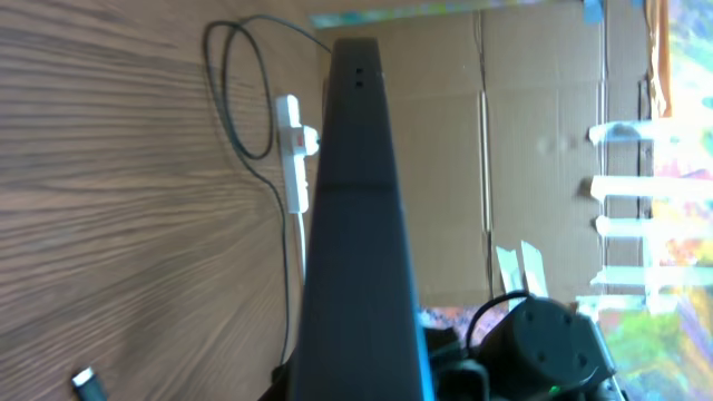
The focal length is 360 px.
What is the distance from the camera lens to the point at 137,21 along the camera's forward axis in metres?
0.29

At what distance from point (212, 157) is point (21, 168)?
204 mm

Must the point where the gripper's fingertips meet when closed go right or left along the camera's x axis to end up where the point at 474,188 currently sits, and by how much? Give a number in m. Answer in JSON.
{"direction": "right", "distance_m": 0.327}

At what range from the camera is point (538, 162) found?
38.82 inches

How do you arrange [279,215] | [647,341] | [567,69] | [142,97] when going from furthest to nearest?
[647,341], [567,69], [279,215], [142,97]

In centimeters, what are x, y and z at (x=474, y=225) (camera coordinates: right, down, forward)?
(33.0, 6.9, 102.5)

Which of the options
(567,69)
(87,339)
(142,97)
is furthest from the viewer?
(567,69)

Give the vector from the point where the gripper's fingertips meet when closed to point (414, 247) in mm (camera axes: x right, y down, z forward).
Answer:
(168, 102, 955)

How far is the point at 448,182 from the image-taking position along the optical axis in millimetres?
1016

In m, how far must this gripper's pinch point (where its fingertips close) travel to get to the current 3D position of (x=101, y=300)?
0.22

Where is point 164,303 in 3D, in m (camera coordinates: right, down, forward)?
(-0.161, 0.085, 0.299)

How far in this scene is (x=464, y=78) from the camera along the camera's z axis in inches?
38.38

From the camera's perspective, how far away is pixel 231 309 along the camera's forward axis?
1.360 ft

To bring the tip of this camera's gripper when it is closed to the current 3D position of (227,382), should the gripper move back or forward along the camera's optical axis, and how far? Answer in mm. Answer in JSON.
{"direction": "back", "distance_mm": 37}

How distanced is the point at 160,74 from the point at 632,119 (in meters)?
1.10

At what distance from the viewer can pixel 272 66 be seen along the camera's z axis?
24.20 inches

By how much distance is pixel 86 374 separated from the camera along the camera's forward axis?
0.722 feet

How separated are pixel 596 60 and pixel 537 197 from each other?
15.08 inches

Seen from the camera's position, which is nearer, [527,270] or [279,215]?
[279,215]

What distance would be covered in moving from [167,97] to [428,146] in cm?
78.1

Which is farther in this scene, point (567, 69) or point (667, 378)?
point (667, 378)

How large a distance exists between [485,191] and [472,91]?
0.896 feet

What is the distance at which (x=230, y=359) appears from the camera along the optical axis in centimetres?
40.1

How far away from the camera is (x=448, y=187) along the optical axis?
3.338 ft

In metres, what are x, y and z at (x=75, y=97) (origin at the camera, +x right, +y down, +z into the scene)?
(-0.179, -0.066, 0.228)

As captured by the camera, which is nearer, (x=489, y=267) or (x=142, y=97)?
(x=142, y=97)

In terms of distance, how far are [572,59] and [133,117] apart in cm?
103.6
